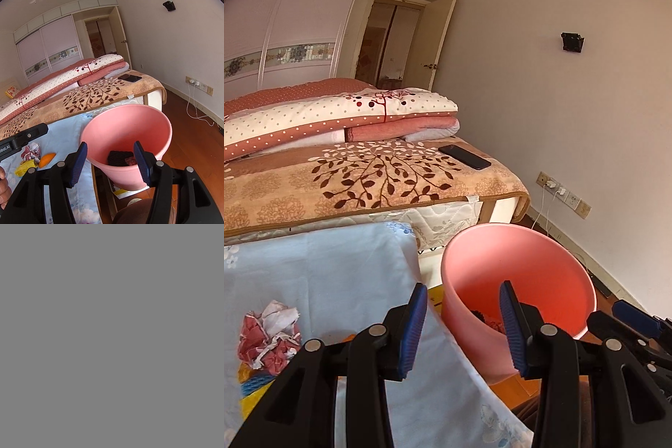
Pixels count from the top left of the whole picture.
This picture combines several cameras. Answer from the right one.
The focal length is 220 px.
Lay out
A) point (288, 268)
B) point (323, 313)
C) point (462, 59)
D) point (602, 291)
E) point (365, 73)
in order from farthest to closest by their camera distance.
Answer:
point (365, 73)
point (462, 59)
point (602, 291)
point (288, 268)
point (323, 313)

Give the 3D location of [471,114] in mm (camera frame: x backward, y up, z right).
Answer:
(-1874, 1001, 203)

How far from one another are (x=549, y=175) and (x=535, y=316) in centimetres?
143.0

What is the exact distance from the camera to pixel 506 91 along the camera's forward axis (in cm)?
148.2

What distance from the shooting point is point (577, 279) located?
29.8 cm

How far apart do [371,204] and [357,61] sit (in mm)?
3004

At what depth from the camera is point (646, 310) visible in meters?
0.824

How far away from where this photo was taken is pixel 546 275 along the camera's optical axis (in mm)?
349

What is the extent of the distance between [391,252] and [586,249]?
4.152ft

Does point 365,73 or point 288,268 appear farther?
point 365,73

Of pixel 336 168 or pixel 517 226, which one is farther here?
pixel 336 168

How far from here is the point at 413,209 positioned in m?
0.506

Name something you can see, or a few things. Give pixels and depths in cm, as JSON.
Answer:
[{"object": "pink bin", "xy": [535, 266], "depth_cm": 36.3}, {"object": "light blue tablecloth", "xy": [317, 266], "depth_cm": 25.7}, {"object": "black phone", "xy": [464, 156], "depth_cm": 62.7}, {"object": "bed", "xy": [345, 178], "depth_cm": 42.5}]

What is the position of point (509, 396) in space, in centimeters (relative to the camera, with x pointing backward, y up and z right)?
(-53.3, -54.6, 18.5)

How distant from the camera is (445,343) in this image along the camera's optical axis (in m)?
0.205

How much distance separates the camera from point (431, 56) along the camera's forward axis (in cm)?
212.7

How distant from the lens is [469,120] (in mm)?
1926

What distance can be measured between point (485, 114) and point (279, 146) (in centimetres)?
165.0
